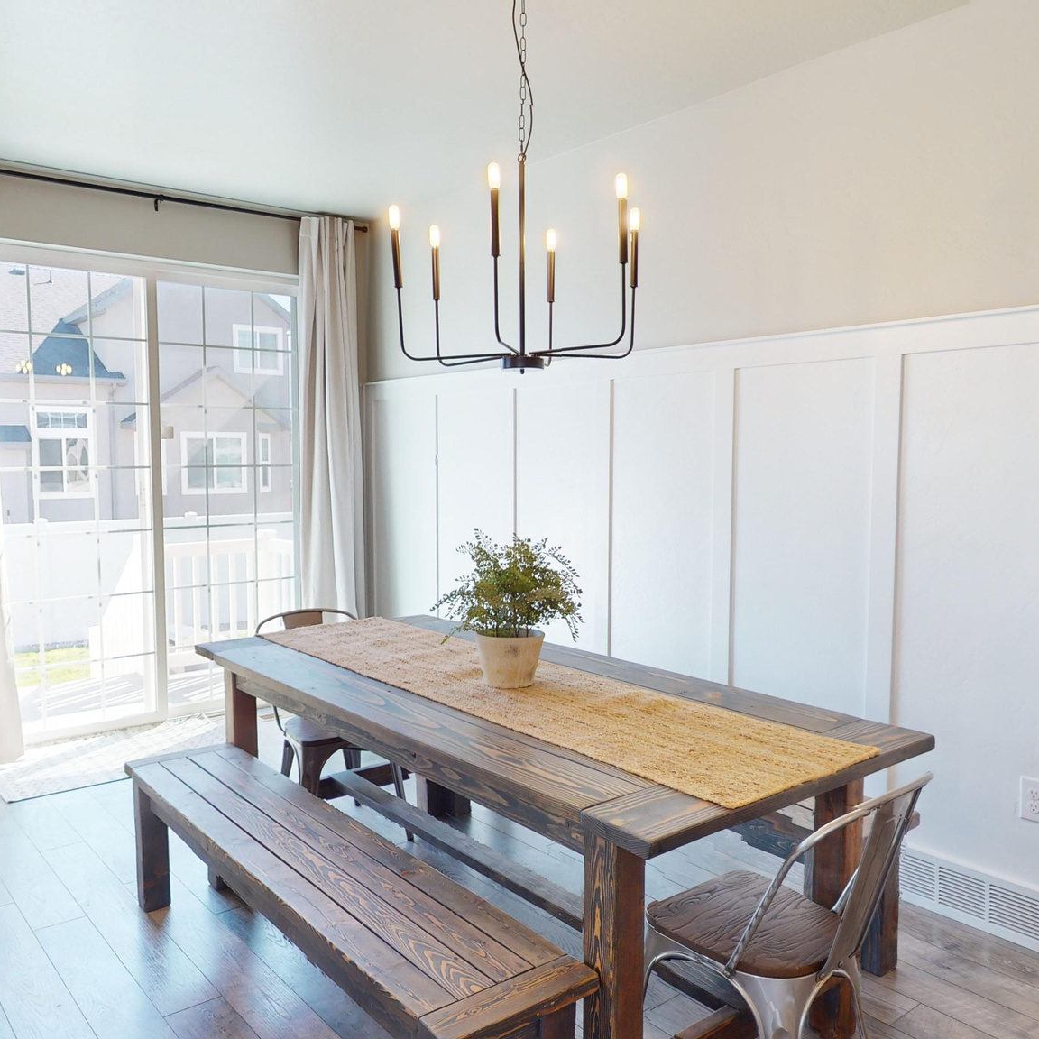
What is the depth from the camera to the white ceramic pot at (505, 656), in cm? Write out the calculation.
Opposite edges: (476, 643), (543, 643)
Actual span across the view: about 18.2 cm
Span in pixels = 543 - 476 = 67 px
Focal length: about 930 px
Distance = focal length * actual span / span in pixels = 930 * 18.2 / 67 = 252.6 cm
